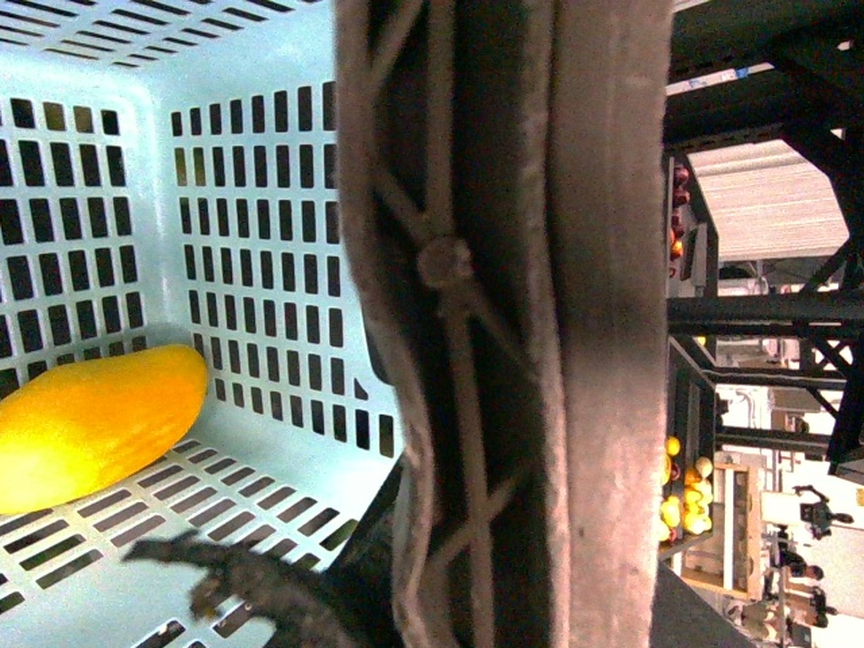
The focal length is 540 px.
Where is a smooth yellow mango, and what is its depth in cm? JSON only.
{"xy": [91, 421], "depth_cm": 25.3}
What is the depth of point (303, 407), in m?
0.31
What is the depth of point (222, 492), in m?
0.11
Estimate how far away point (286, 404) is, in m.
0.31
